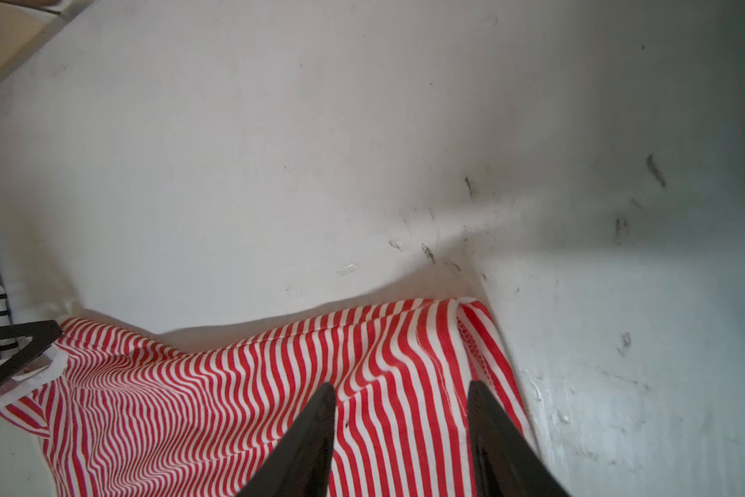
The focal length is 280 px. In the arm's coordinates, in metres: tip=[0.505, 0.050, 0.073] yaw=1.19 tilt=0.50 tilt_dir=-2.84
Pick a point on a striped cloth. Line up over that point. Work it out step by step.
Striped cloth: at (153, 420)
Spot straight below the gripper: (422, 348)
Error right in the picture ≈ -0.251 m
Error up in the picture ≈ -0.111 m
Picture right, in the arm's axes = (cos(yaw), sin(yaw)) = (cos(1.19), sin(1.19)) = (0.372, 0.928)
Picture up, in the arm's axes = (-sin(yaw), cos(yaw)) = (-0.928, 0.372)
Move = error right × picture right + error up × picture up = -0.251 × (0.372, 0.928) + (-0.111) × (-0.928, 0.372) = (0.010, -0.274) m
Target = tip + move = (0.505, 0.050) + (0.010, -0.274) = (0.515, -0.224) m
Distance to move = √(0.010² + (-0.274)²) = 0.274 m
Lined up before the move (within 0.02 m)? 0.274 ≥ 0.02, so no
